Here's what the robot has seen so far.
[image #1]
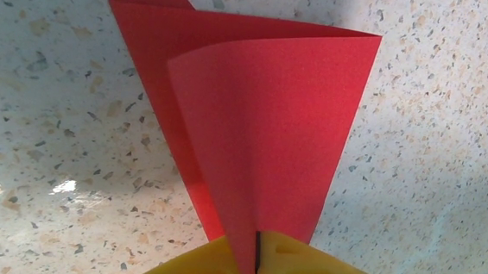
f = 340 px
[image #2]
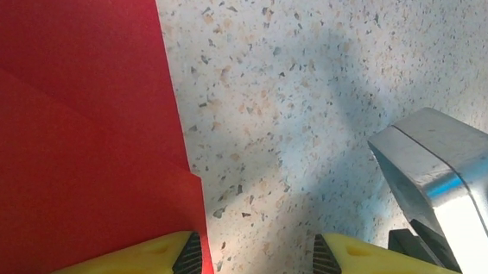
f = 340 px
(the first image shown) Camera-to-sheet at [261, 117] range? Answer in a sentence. The camera's distance to the sheet at [261, 117] comes out to 113 mm.
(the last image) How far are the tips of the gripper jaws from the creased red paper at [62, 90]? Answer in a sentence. From the fingertips, the distance to the creased red paper at [62, 90] comes to 63 mm.
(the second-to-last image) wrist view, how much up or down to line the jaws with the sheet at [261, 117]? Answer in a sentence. In the eye-in-hand camera, the up/down gap between the gripper's aim and the sheet at [261, 117] is 24 mm up.
